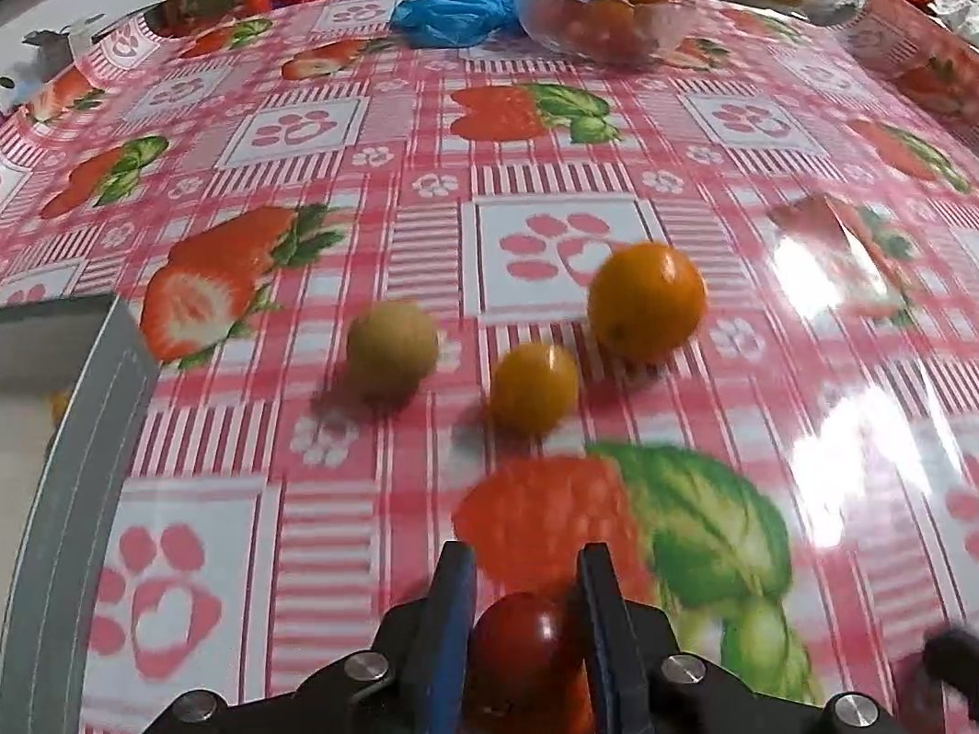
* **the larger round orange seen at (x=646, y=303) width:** 4 cm.
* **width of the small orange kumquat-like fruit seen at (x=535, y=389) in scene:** 2 cm.
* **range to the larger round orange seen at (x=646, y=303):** 15 cm.
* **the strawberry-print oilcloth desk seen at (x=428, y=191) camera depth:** 22 cm.
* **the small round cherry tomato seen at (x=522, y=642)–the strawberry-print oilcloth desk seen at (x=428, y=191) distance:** 19 cm.
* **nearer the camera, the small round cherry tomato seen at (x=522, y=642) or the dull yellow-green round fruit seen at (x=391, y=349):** The small round cherry tomato.
